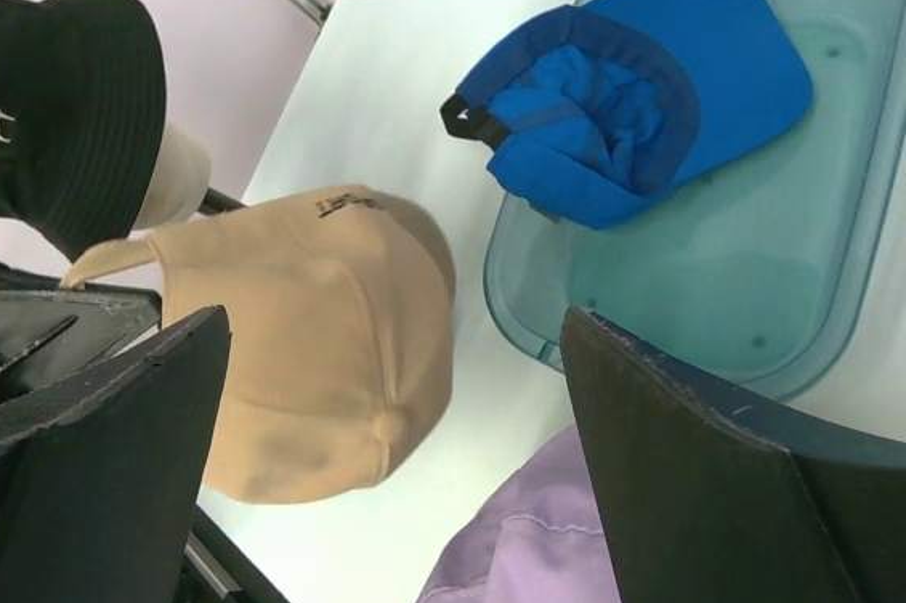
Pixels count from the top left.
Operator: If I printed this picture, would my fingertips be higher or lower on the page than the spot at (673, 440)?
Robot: higher
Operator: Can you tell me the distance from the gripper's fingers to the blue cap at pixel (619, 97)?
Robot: 434 mm
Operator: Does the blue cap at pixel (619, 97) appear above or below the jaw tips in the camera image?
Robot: above
